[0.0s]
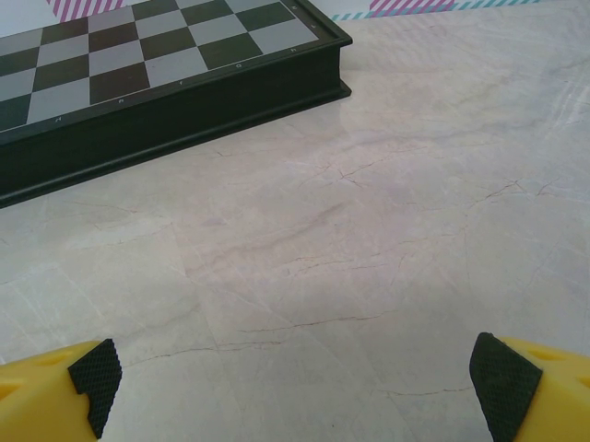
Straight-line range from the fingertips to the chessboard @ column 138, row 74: 9 inches.
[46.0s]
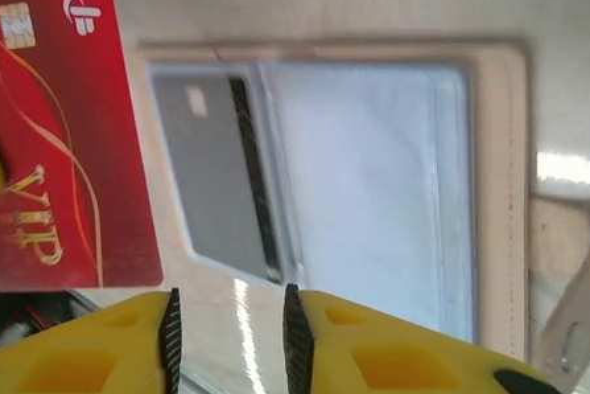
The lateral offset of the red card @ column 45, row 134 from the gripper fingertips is 2 inches to the left.
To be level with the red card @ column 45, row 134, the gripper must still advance 2 inches.
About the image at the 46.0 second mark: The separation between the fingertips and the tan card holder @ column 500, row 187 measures 3 inches.
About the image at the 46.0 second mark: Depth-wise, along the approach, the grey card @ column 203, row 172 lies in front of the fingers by 5 inches.
